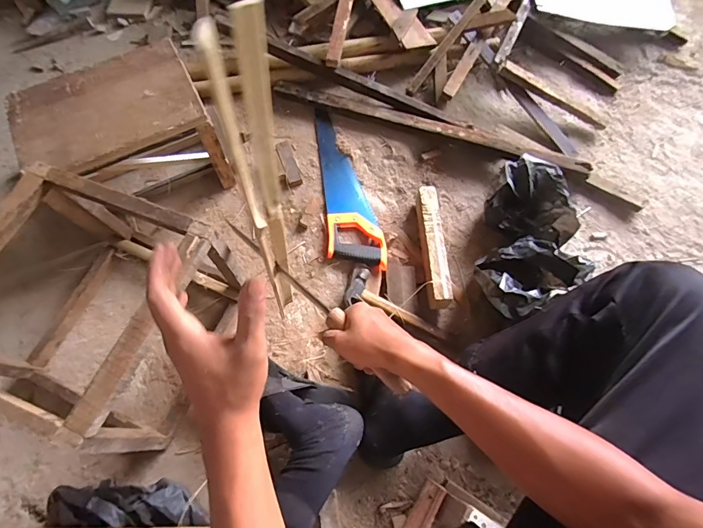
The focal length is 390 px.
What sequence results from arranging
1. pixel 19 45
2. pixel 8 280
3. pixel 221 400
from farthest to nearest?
pixel 19 45
pixel 8 280
pixel 221 400

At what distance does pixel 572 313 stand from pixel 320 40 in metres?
0.916

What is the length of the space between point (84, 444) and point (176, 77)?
60.8 cm

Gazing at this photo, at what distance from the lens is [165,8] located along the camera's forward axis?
1090mm

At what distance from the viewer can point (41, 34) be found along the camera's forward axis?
3.517ft

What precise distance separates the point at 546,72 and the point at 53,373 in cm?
133.1

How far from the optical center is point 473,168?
0.972 m

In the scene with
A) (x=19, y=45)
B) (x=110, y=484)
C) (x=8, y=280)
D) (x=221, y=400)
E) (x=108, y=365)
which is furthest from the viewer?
(x=19, y=45)

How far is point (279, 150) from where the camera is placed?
0.896 metres

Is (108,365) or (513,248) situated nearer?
(108,365)

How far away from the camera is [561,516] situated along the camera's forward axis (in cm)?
35.9

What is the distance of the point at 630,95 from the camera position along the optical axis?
3.419 ft

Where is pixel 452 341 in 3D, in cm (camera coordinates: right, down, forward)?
(19.3, 14.9, 76.7)

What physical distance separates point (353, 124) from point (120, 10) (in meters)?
0.790

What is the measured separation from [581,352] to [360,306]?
28.5 centimetres

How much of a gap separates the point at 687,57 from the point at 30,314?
67.19 inches

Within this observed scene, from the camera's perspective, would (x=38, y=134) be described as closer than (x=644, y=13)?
Yes

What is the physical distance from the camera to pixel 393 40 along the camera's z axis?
0.954m

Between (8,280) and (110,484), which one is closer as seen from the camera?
(110,484)

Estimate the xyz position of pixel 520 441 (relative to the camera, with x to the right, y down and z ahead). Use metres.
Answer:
(0.156, 0.164, 0.373)

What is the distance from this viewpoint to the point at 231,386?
0.981 ft

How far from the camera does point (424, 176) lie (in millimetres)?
930

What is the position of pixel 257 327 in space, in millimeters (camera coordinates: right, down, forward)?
(-72, 48, 296)
